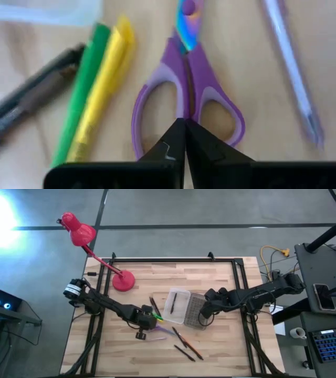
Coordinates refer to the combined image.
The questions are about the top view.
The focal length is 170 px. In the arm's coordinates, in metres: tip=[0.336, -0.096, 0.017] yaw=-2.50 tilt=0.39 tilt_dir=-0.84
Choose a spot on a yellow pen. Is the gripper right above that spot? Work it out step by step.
Yellow pen: at (102, 99)
Going straight down, the gripper lands at: (183, 123)
Gap right in the image ≈ -0.057 m
Gap up in the image ≈ 0.017 m
Image right, in the arm's axes = (cos(yaw), sin(yaw)) = (cos(-2.50), sin(-2.50)) = (-0.801, -0.598)
Image up, in the arm's axes = (-sin(yaw), cos(yaw)) = (0.598, -0.801)
Move = gap right * image right + gap up * image up = -0.057 * (-0.801, -0.598) + 0.017 * (0.598, -0.801) = (0.056, 0.020) m
New position = tip + move = (0.336, -0.096) + (0.056, 0.020) = (0.392, -0.076) m
Length of the move = sqrt(0.056^2 + 0.020^2) = 0.059 m
Lined up (within 0.02 m)? 0.059 >= 0.02, so no
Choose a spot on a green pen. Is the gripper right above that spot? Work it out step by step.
Green pen: at (84, 99)
Going straight down, the gripper lands at: (183, 123)
Gap right in the image ≈ -0.070 m
Gap up in the image ≈ 0.017 m
Image right, in the arm's axes = (cos(yaw), sin(yaw)) = (cos(-2.50), sin(-2.50)) = (-0.801, -0.598)
Image up, in the arm's axes = (-sin(yaw), cos(yaw)) = (0.598, -0.801)
Move = gap right * image right + gap up * image up = -0.070 * (-0.801, -0.598) + 0.017 * (0.598, -0.801) = (0.066, 0.028) m
New position = tip + move = (0.336, -0.096) + (0.066, 0.028) = (0.402, -0.068) m
Length of the move = sqrt(0.066^2 + 0.028^2) = 0.072 m
Lined up (within 0.02 m)? 0.072 >= 0.02, so no
